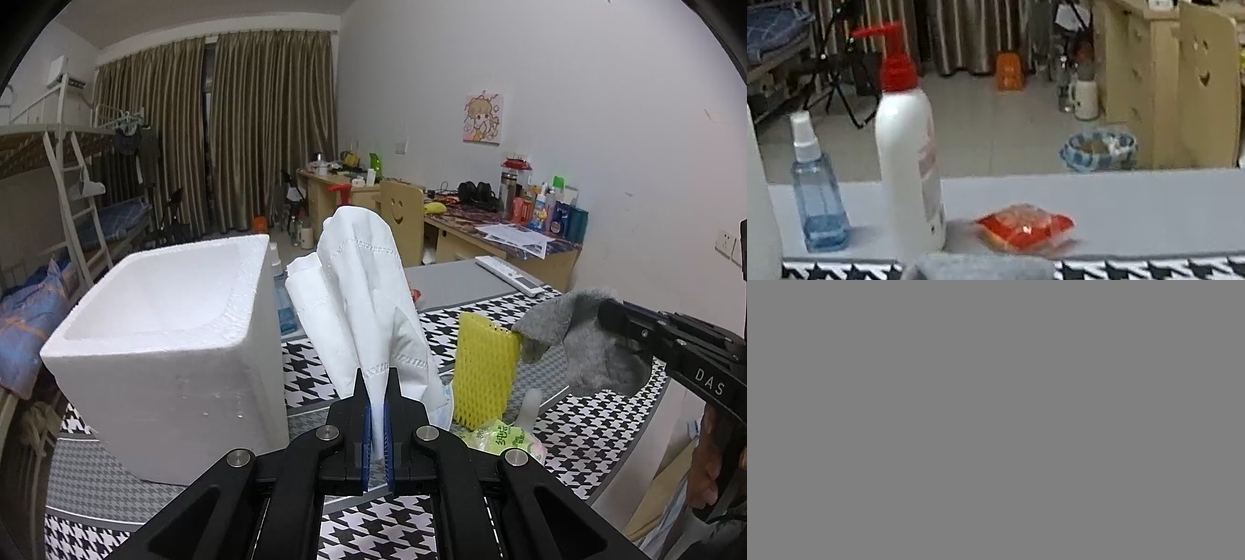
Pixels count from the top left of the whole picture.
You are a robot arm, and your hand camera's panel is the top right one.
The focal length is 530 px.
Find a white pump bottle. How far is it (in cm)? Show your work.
Location: (909, 153)
Endpoints: (877, 146), (934, 136)
Size in the image = √((934 − 877)² + (146 − 136)²) = 58 px
Physical size ≈ 4.4 cm
Distance = focal length × physical size / size in the image = 530 × 4.4 / 58 = 40.2 cm
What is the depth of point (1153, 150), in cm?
185.0
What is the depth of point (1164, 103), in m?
1.76
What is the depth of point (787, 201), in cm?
57.4
